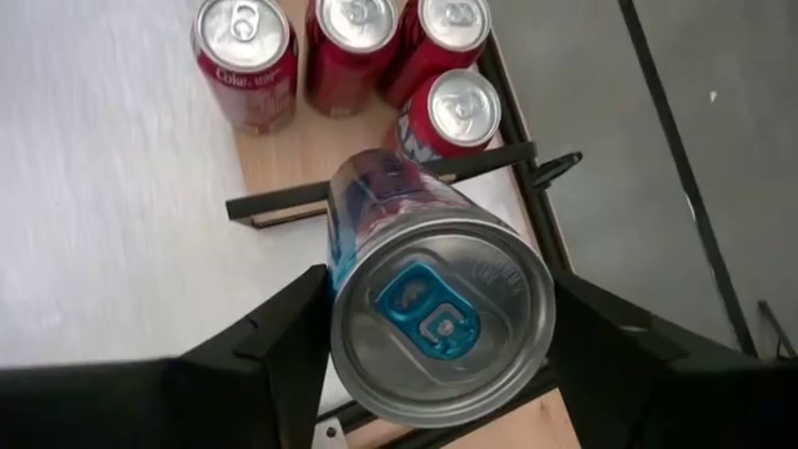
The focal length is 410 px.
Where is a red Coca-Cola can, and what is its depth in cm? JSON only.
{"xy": [353, 41], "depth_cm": 26.7}
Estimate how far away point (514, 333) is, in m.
0.095
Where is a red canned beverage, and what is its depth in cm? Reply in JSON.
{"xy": [444, 29], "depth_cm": 28.2}
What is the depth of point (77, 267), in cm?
35.4
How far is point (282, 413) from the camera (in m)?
0.074
